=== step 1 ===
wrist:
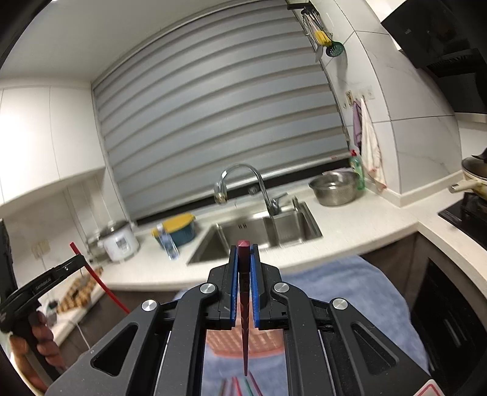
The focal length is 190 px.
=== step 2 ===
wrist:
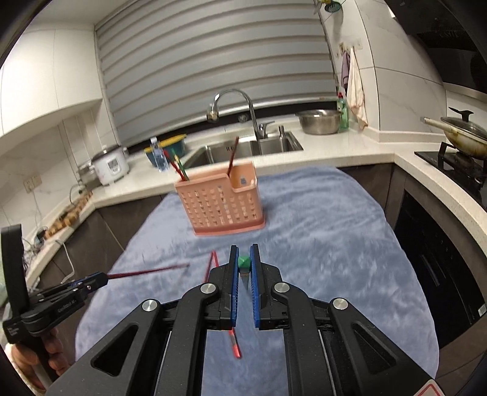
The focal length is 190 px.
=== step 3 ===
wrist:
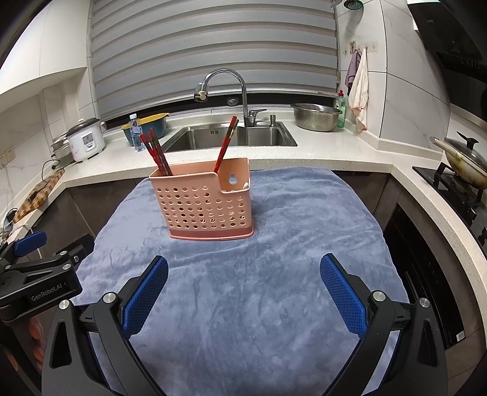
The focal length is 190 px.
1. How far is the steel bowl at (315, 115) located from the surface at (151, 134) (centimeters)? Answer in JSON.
{"answer_cm": 73.6}
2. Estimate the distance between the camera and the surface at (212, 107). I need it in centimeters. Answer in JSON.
{"answer_cm": 106.0}
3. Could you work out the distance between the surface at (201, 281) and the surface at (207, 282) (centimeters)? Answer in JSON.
{"answer_cm": 1.2}
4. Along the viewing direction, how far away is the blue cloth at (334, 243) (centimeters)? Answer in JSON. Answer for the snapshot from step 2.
{"answer_cm": 33.1}
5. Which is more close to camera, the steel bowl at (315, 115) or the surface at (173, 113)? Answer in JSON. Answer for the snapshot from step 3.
{"answer": "steel bowl at (315, 115)"}
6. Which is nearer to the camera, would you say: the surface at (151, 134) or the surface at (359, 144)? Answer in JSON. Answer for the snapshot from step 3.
{"answer": "surface at (151, 134)"}
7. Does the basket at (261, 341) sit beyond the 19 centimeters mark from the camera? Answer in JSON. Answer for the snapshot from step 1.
{"answer": true}
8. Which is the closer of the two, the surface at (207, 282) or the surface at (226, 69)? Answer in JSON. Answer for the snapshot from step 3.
{"answer": "surface at (207, 282)"}
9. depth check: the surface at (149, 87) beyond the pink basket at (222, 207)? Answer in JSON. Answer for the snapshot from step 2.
{"answer": true}
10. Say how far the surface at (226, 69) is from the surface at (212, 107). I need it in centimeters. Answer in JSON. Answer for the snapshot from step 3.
{"answer_cm": 35.8}
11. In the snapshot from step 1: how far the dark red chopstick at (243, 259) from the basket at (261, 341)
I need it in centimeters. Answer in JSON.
{"answer_cm": 32.9}
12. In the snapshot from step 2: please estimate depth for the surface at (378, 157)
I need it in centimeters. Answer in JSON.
{"answer_cm": 57.6}
